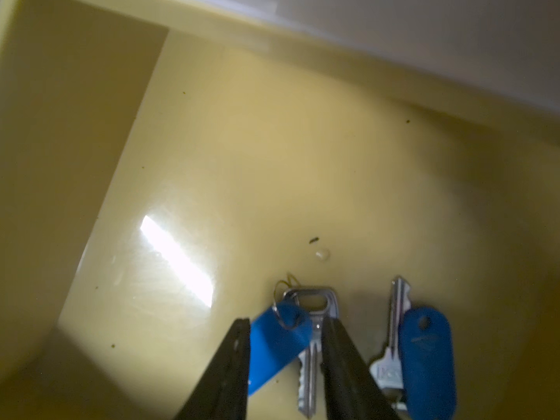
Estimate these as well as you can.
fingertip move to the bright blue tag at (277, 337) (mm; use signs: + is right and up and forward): (-1, -13, 8)
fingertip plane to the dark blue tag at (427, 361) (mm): 6
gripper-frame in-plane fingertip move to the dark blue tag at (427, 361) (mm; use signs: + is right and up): (63, -25)
